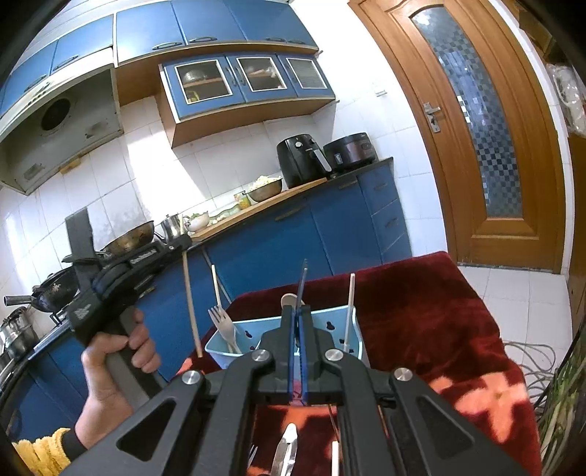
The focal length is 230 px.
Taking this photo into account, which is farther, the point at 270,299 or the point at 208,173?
the point at 208,173

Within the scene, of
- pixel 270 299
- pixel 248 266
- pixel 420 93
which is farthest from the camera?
pixel 420 93

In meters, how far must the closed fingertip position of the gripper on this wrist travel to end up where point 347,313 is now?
0.119

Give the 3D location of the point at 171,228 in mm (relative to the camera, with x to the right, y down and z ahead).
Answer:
(-602, -126, 984)

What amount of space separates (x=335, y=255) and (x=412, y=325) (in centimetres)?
75.9

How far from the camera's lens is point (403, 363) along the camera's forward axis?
245 mm

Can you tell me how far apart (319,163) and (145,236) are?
910 mm

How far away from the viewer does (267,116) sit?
1.244 m

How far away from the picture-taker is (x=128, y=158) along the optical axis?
0.889 meters

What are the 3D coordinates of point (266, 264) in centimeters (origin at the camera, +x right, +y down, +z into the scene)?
(-10.2, 4.0, 83.8)

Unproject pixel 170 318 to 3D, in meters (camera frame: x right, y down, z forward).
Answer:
(-0.409, 0.211, 0.639)

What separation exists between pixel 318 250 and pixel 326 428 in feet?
2.668

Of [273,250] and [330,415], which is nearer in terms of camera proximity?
[330,415]

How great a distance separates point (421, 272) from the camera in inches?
15.31

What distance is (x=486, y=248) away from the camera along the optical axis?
100.2cm

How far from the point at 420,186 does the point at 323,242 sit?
80.0 centimetres

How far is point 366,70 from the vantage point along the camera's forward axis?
1017mm

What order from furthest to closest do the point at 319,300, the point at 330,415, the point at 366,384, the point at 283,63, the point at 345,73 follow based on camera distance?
the point at 345,73 > the point at 283,63 > the point at 319,300 > the point at 330,415 > the point at 366,384

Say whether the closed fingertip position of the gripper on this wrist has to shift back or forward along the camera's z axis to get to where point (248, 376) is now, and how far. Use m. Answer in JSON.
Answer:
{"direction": "back", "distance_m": 0.062}

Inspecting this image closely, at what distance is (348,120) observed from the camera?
134.3cm

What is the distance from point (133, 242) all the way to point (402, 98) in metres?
1.553

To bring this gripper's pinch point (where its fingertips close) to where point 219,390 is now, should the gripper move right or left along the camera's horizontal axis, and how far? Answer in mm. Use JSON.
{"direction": "left", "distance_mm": 27}

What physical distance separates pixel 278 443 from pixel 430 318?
10.48 inches

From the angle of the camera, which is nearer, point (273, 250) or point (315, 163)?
point (273, 250)

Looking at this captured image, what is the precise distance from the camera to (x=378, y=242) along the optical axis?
123.5cm

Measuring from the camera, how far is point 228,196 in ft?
4.067

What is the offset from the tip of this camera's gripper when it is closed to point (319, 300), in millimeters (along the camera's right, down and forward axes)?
(54, 63, 343)
